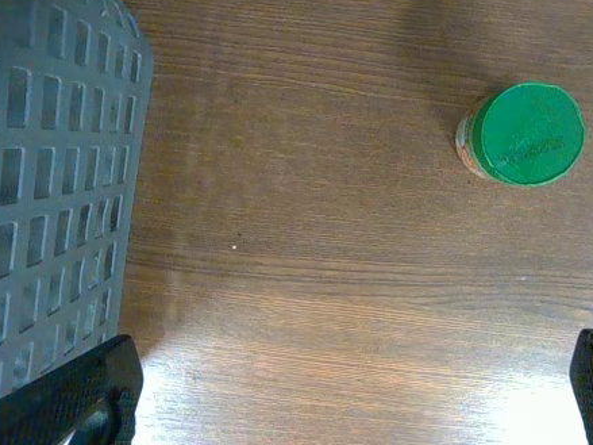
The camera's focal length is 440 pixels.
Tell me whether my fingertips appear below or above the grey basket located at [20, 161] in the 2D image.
In the 2D image, the fingertips are below the grey basket located at [20, 161].
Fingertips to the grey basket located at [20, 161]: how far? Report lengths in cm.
Estimated at 21.3 cm.
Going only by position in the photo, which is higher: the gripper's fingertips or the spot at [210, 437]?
In the photo, the gripper's fingertips appear higher than the spot at [210, 437].
